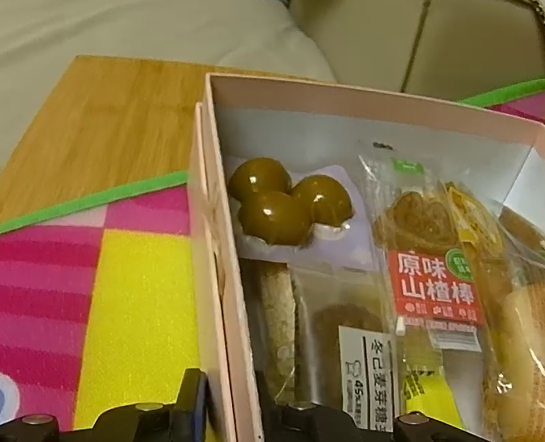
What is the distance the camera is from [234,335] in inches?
4.57

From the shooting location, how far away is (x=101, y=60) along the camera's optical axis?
0.391m

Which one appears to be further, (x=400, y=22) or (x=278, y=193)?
(x=400, y=22)

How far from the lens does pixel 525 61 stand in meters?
0.419

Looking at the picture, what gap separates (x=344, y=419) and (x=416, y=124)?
17.6cm

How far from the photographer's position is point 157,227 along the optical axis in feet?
0.778

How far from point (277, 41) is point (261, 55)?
6.7 cm

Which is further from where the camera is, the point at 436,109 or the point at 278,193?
the point at 436,109

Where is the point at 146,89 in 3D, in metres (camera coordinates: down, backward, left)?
(-0.098, -0.361, 0.091)

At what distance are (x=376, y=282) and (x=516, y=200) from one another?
12.4 cm

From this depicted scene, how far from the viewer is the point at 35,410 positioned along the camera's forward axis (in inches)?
5.97

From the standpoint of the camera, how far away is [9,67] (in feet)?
1.618

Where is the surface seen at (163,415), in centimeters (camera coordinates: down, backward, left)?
(3.9, -9.6, 2.1)

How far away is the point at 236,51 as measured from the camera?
0.605m

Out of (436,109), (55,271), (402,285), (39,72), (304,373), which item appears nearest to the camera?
(304,373)

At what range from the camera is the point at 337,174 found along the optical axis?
0.764ft

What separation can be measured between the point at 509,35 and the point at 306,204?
0.322 metres

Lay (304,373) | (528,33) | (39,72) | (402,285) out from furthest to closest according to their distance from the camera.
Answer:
(39,72), (528,33), (402,285), (304,373)

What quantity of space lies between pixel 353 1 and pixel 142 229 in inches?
16.77

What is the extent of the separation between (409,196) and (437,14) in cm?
25.0

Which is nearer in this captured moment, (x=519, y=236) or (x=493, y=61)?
(x=519, y=236)

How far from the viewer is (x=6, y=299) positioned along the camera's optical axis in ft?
0.601

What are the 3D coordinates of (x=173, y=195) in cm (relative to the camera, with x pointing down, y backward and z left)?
(-1.3, -26.0, 5.1)
